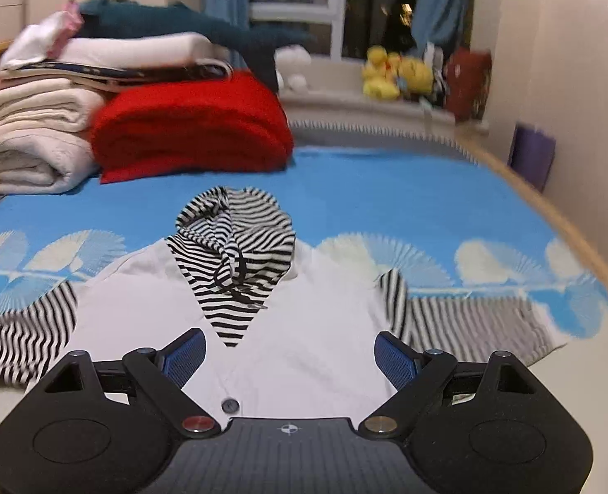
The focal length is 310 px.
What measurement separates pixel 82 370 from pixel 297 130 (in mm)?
1158

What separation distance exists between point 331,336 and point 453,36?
1870 mm

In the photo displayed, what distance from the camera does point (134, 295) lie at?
0.427 metres

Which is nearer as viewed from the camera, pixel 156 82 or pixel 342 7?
pixel 156 82

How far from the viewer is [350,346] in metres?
0.398

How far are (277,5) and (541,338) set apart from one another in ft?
6.854

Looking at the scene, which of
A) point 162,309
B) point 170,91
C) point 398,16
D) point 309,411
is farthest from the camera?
point 398,16

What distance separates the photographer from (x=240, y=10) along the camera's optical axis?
53.33 inches

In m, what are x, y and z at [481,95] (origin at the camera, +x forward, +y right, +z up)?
(1.098, 0.796, 0.681)

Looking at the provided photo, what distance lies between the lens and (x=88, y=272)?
0.453 meters

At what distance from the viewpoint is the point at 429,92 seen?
4.015 ft

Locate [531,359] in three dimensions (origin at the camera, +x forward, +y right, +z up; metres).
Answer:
(0.384, 0.378, -0.178)

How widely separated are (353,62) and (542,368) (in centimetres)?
193.7

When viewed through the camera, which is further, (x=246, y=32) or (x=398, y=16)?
(x=398, y=16)

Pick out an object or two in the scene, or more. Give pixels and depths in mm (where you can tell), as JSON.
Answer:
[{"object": "grey button", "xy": [230, 405], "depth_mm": 313}, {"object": "blue bed sheet", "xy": [376, 191], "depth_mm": 783}, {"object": "wooden rail", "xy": [562, 224]}, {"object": "red blanket", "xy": [190, 125], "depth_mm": 685}, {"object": "black-and-white striped hood", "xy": [235, 241], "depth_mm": 521}, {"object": "small white cardigan-style garment", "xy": [305, 315], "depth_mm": 431}]

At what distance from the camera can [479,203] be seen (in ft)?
2.649

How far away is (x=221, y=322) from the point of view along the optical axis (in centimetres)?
40.9

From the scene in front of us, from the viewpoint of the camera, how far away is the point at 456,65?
1.169 m
